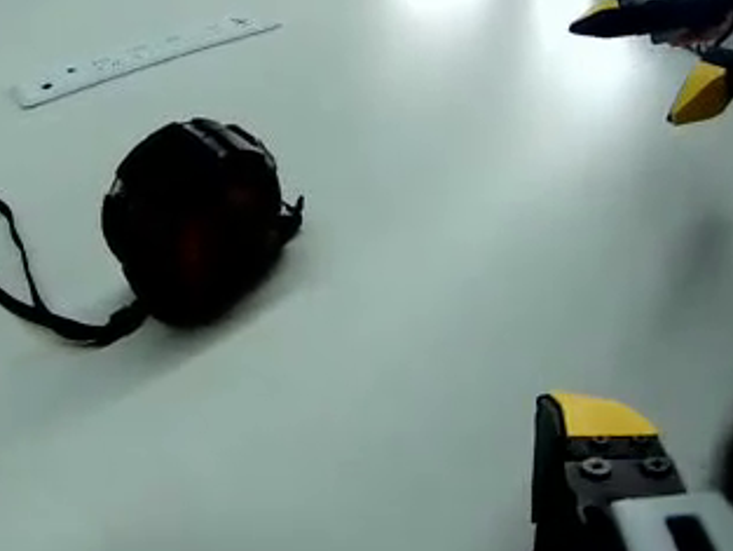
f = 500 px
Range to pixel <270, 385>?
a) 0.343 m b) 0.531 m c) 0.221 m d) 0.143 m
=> c
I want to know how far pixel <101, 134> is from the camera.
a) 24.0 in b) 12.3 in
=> b
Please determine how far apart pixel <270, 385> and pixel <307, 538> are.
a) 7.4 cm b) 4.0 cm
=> a
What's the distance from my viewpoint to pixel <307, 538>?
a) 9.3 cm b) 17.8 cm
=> b
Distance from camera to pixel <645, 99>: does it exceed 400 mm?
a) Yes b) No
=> a
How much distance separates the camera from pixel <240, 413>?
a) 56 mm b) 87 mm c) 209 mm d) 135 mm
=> c
